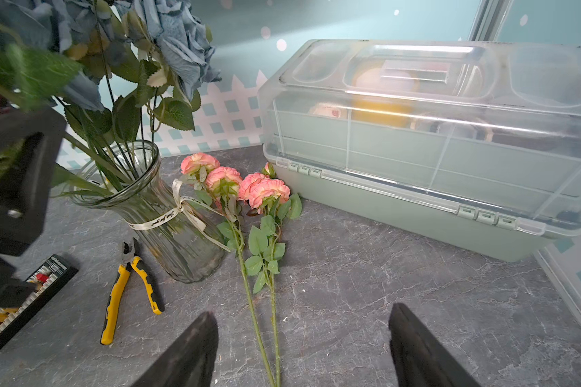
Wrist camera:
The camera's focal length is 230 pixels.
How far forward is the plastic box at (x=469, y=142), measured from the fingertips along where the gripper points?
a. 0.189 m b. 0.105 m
a. 0.189 m
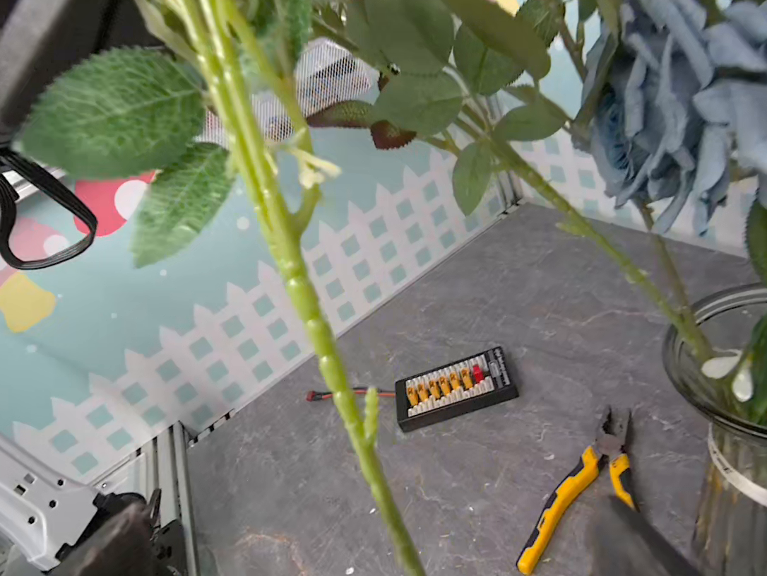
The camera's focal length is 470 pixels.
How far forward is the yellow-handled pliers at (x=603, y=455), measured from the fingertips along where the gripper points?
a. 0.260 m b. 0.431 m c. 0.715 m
a. 0.260 m
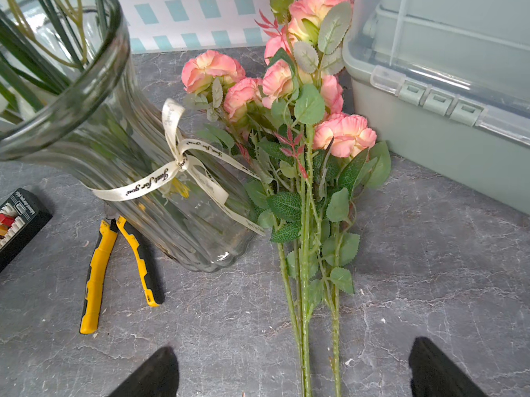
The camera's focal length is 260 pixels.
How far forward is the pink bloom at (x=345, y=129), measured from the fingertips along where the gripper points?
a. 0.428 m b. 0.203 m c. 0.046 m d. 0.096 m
b. 0.203 m
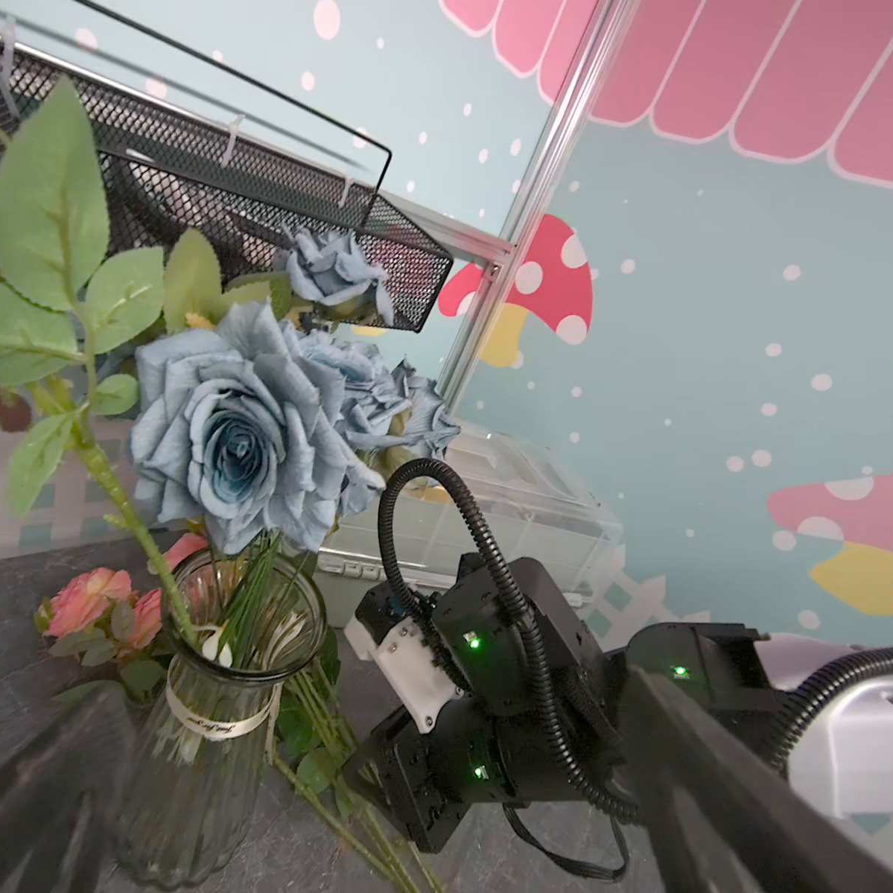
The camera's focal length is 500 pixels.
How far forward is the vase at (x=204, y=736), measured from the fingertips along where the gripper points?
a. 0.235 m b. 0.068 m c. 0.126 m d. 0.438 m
c. 0.126 m
